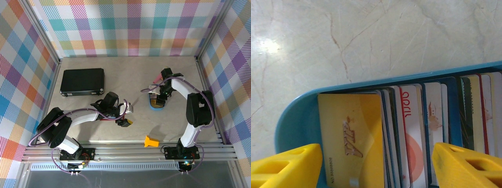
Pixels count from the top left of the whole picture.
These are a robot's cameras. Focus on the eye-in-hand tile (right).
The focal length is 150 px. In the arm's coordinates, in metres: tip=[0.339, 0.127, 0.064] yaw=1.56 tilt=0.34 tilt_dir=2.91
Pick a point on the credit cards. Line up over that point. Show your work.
Credit cards: at (411, 129)
Spot straight below the gripper: (374, 138)
Offset right in the image: about 0.029 m
Offset up in the image: about 0.004 m
Image right, in the arm's axes = (cos(yaw), sin(yaw)) = (cos(1.56), sin(1.56)) = (0.011, 1.000)
Image up, in the arm's axes = (-sin(yaw), cos(yaw)) = (-1.000, 0.011)
Move = offset right * image right + offset up * image up = 0.029 * (0.011, 1.000) + 0.004 * (-1.000, 0.011) = (-0.004, 0.029) m
Goal = tip + move = (0.339, 0.127) + (-0.004, 0.029) = (0.335, 0.156) m
Distance to move = sqrt((-0.004)^2 + 0.029^2) = 0.029 m
Lined up before moving (within 0.02 m)? 0.029 >= 0.02, so no
